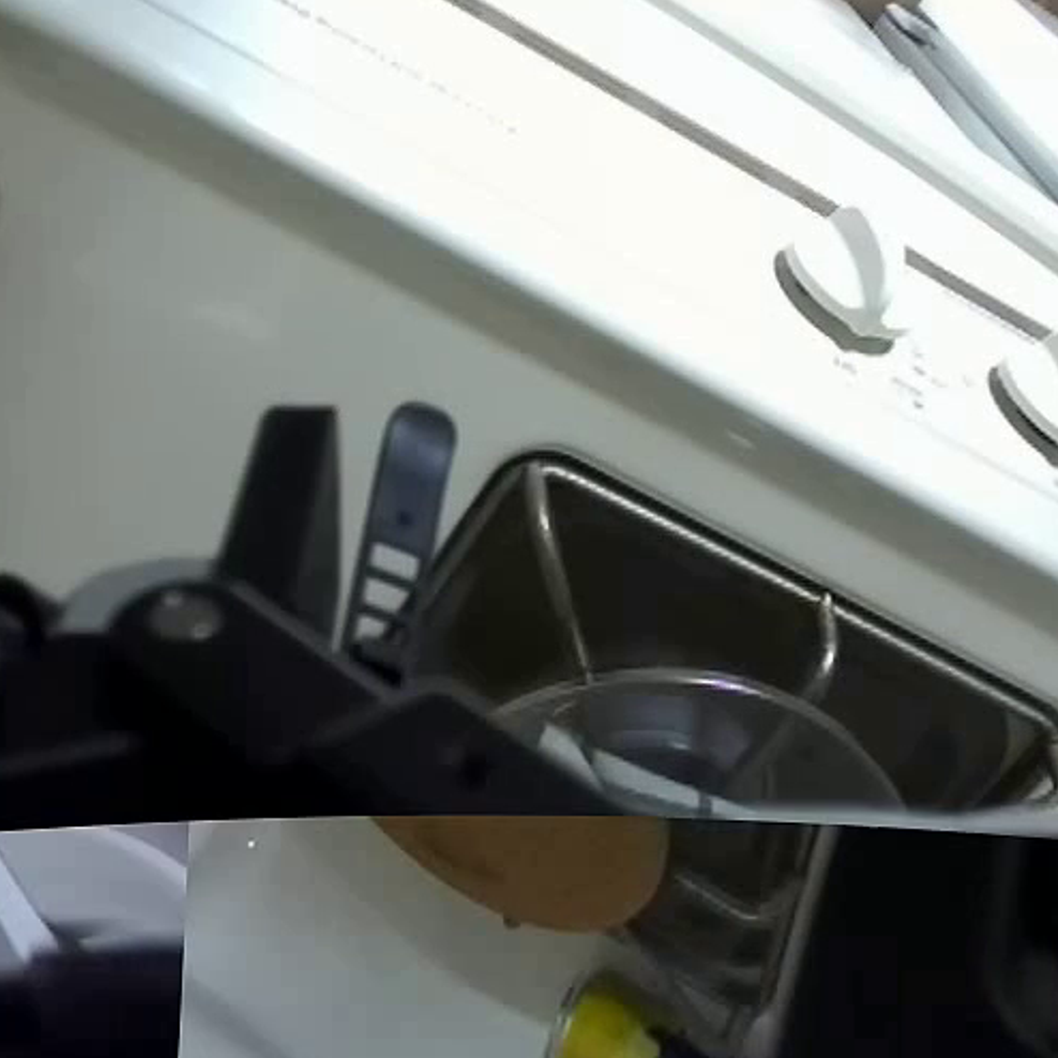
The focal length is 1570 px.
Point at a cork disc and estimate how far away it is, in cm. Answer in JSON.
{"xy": [562, 872], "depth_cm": 8.3}
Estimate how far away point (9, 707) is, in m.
0.11
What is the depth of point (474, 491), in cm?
47.9
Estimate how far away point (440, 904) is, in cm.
8.3
